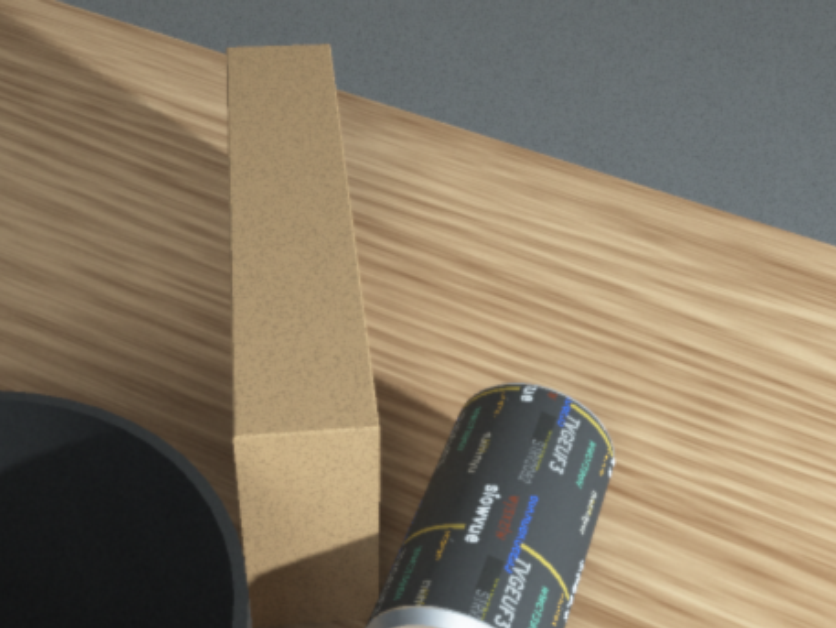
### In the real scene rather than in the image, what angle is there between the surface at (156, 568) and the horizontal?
88°.

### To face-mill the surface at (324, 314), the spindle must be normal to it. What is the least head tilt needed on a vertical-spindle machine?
0°.

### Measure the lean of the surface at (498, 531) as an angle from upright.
83°.

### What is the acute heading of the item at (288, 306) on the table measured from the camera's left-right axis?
83°.

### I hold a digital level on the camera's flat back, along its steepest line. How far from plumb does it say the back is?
41°.

